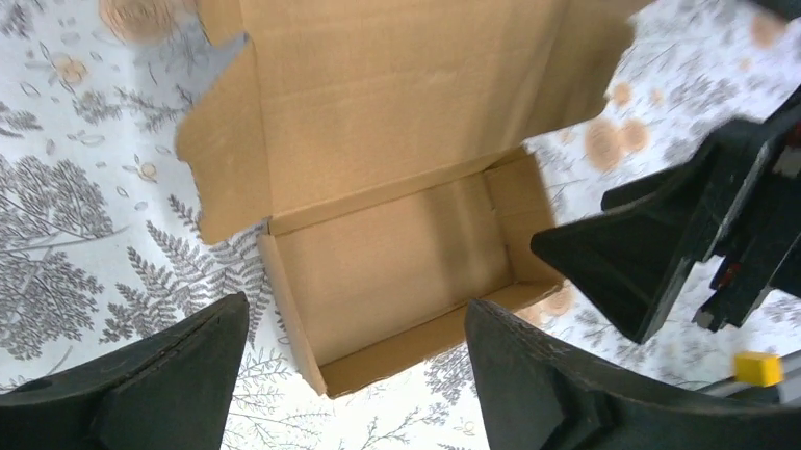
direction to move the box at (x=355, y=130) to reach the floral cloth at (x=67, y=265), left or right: left
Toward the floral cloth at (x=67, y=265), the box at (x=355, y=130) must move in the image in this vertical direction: down.
